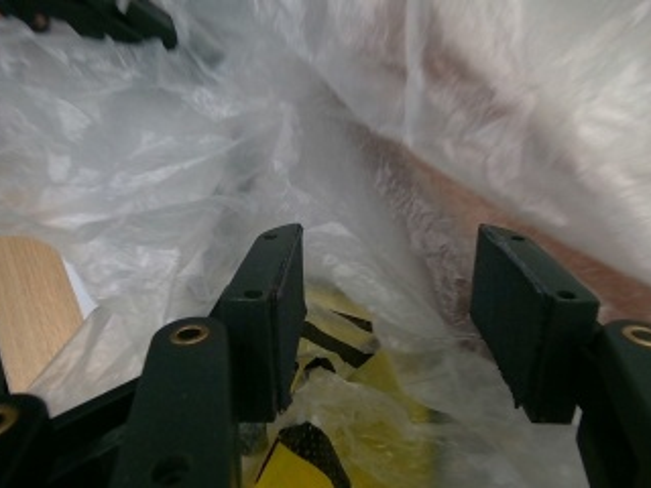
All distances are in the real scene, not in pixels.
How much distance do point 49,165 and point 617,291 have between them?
0.256 meters

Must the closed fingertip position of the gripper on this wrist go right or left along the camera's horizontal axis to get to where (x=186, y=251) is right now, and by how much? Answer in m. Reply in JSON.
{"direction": "left", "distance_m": 0.073}

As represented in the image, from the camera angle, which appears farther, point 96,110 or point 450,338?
point 96,110

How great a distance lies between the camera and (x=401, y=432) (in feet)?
0.422

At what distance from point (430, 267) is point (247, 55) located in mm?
142

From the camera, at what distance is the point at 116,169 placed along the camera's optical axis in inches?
8.24

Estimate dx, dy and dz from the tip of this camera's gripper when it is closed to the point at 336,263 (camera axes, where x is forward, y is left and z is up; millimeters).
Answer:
(65, 11, -1)

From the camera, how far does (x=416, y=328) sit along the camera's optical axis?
0.526ft

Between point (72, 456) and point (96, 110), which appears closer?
point (72, 456)

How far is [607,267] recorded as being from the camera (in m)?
0.173

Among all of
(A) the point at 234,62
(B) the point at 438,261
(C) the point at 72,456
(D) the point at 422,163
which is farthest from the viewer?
(A) the point at 234,62

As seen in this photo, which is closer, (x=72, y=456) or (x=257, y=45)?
(x=72, y=456)

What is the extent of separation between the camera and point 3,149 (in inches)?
8.60

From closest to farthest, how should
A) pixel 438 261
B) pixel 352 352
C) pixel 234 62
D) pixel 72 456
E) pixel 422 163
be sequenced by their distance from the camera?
pixel 72 456, pixel 352 352, pixel 438 261, pixel 422 163, pixel 234 62

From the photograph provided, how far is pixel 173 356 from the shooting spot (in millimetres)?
65

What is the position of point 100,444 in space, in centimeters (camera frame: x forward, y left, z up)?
(6.7, 3.3, -3.0)

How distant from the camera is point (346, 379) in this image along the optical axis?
14.4 cm

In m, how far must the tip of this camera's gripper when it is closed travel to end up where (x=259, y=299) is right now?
0.047

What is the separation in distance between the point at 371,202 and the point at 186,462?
156mm

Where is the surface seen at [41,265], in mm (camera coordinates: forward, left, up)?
(199, 123, -9)

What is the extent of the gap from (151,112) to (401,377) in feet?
0.554

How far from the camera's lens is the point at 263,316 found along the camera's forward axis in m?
0.073

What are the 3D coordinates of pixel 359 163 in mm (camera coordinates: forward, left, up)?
(205, -16, 37)

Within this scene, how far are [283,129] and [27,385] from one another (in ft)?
0.488

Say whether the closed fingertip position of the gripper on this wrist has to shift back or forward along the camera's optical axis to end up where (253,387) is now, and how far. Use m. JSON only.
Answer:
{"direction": "back", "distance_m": 0.035}

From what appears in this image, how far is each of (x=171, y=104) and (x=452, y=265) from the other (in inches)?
5.97

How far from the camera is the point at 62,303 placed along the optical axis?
7.43 inches
